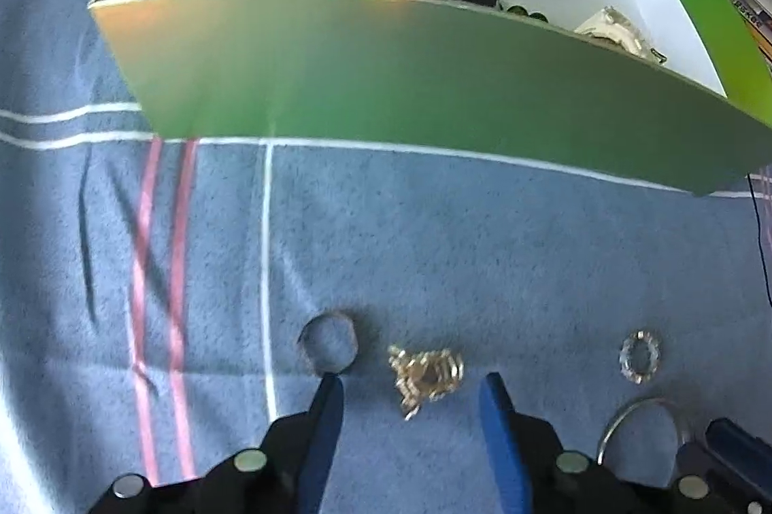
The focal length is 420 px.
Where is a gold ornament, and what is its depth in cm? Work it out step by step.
Position in the image: (424, 373)
Edges: (394, 384), (463, 364)
Size in the image = √((463 − 394)² + (384 − 364)²) = 72 px
True size ≈ 2.5 cm
Distance = focal length × true size / size in the image = 420 × 2.5 / 72 = 14.6 cm
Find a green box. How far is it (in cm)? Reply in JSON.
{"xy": [422, 69], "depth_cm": 11.0}
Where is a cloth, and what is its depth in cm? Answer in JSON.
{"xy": [475, 226], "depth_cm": 15.5}
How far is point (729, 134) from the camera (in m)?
0.13
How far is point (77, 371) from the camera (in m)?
0.11
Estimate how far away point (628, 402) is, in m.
0.16
